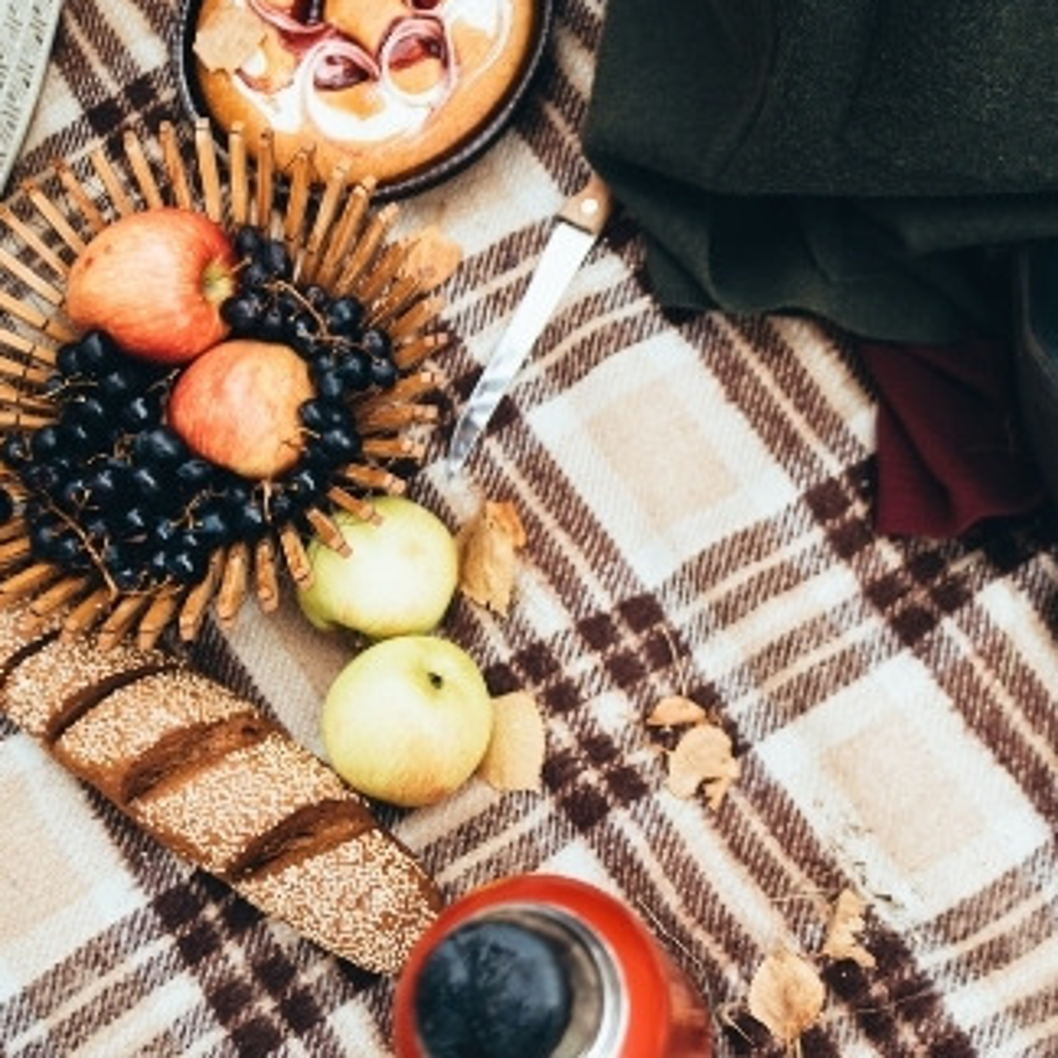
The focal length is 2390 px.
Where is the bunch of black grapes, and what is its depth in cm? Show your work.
Location: (151, 468)
Edge pixels: (27, 537), (373, 328)
Size in pixels = √((373 - 27)² + (537 - 328)²) = 404 px
True size ≈ 17.9 cm
Distance from the camera = focal length · true size / size in pixels = 2390 · 17.9 / 404 = 105.9 cm
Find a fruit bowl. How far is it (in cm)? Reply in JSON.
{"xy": [148, 429], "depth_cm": 106.1}
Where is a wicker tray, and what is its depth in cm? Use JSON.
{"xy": [31, 331], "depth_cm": 115.4}
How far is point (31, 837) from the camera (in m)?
1.120
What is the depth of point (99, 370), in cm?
106.6
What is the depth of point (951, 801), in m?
1.128
